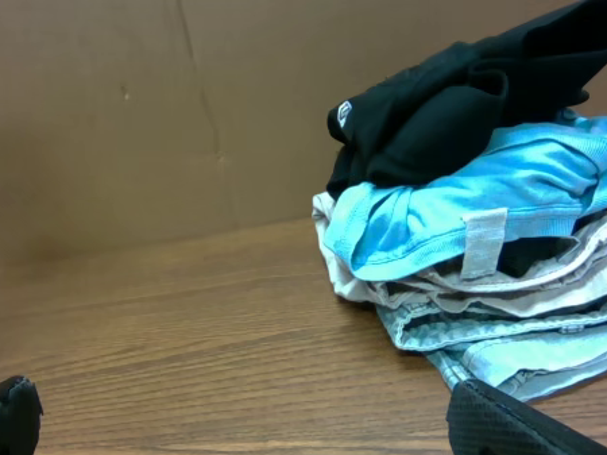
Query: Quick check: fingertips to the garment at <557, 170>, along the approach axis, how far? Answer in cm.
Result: 20.4 cm
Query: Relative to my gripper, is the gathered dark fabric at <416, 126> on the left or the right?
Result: right
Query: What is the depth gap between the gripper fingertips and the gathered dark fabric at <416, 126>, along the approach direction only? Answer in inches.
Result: 9.4 in
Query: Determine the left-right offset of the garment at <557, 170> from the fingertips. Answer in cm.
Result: 20.2 cm right
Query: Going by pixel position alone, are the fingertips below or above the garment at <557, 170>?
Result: below
